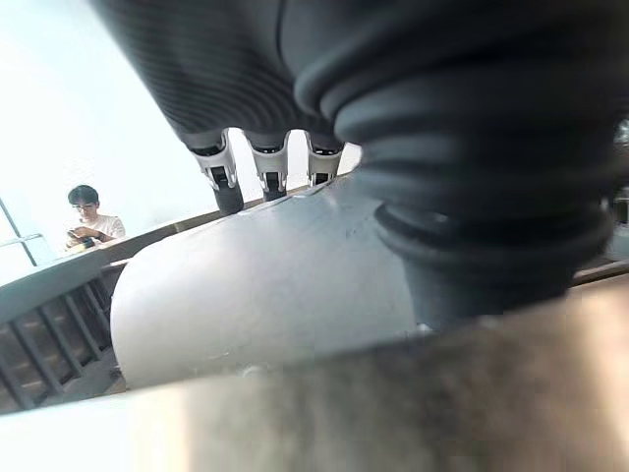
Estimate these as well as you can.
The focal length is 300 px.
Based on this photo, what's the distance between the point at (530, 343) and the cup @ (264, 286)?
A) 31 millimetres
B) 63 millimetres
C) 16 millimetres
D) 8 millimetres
B
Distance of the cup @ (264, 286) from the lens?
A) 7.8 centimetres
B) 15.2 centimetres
A
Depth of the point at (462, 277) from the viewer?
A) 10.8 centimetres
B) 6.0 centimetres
B
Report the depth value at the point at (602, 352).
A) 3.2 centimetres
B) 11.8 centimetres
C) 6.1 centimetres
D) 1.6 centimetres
C
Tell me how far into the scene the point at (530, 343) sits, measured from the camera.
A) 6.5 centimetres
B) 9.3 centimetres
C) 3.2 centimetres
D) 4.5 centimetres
A
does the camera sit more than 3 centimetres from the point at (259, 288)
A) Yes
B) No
A
